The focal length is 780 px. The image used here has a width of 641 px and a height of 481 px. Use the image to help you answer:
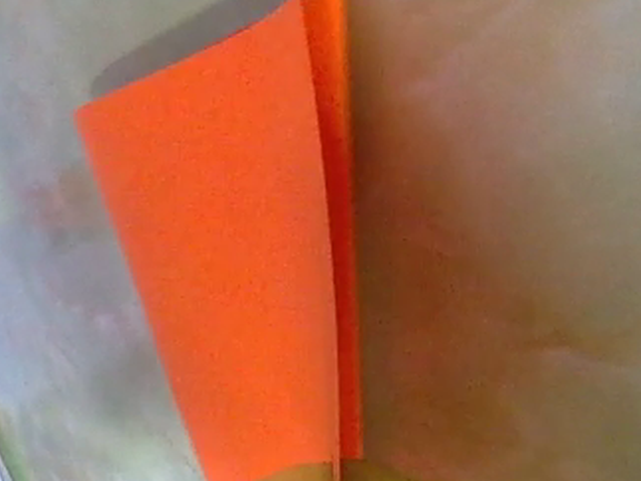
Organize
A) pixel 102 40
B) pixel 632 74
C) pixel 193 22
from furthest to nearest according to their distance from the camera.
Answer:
pixel 102 40
pixel 193 22
pixel 632 74

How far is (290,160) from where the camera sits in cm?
10.0

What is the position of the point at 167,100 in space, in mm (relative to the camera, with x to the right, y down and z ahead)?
(-24, -22, 121)

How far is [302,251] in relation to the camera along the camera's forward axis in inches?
4.15

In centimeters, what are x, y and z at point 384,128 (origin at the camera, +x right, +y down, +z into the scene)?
(0.7, -1.3, 8.9)

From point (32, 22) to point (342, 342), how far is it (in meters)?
0.104

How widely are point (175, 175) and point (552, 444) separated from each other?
0.072m

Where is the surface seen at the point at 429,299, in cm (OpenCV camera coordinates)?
(1.3, 0.7, 9.5)

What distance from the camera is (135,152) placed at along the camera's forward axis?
137 millimetres

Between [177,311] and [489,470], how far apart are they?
6.8 cm

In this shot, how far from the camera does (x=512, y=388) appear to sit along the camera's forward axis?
90mm

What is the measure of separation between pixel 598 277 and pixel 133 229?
0.097m

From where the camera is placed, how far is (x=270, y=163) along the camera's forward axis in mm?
104

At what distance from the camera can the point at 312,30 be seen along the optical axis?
89 millimetres

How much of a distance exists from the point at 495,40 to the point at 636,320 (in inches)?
1.17

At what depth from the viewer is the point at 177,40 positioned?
11.8cm

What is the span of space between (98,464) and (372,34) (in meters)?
0.223

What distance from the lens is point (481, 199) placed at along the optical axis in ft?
0.269

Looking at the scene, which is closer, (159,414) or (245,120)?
(245,120)

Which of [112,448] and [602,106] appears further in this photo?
[112,448]

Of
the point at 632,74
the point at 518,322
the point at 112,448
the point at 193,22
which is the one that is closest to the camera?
the point at 632,74

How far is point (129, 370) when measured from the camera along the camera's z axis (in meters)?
0.200
